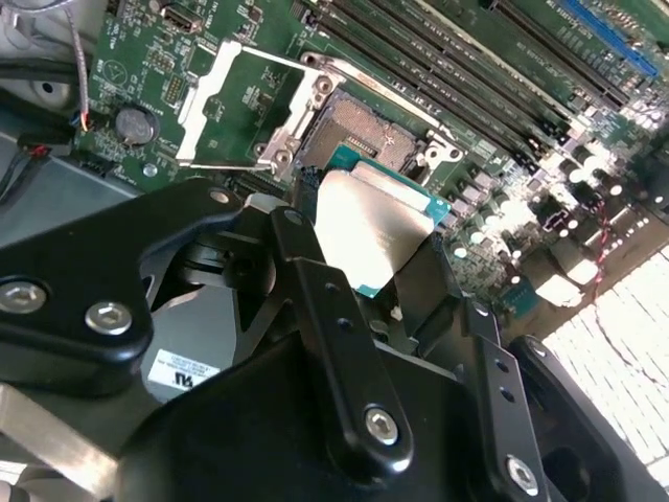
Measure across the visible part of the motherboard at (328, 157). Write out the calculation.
Real span ≈ 32.1 cm
Endpoints: (79, 157), (639, 157)
Span in pixels = 639 - 79 = 560 px
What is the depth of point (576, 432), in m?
0.10
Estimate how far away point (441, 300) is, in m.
0.13
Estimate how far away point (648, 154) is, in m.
0.23
